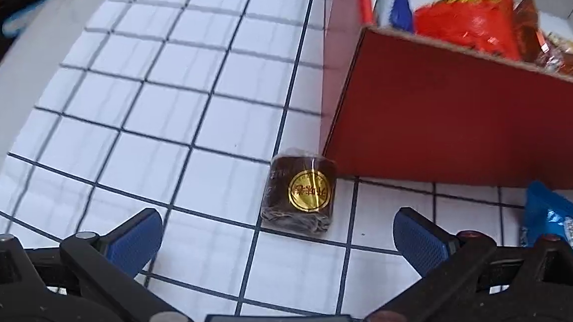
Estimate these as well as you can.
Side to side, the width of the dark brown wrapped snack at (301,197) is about 3 cm.
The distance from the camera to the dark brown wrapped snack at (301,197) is 17 cm.
